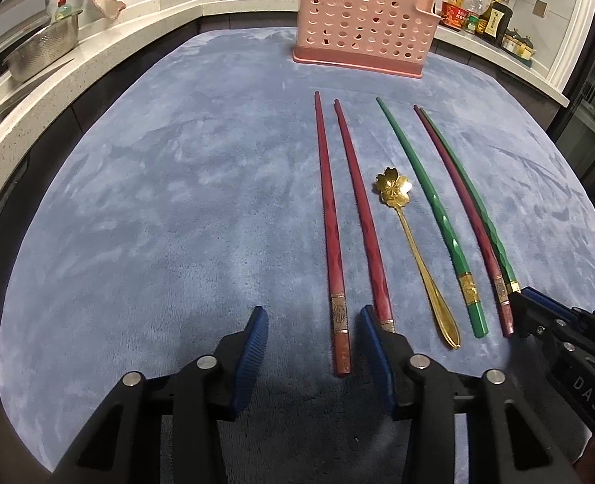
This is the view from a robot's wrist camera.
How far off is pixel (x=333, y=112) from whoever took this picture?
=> 0.216 metres
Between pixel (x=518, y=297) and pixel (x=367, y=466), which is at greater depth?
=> pixel (x=518, y=297)
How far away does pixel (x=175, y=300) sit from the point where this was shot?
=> 0.125 metres
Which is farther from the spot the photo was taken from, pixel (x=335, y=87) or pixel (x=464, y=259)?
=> pixel (x=335, y=87)
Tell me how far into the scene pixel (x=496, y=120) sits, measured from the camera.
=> 0.261 metres
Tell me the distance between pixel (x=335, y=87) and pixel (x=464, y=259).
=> 0.217 metres
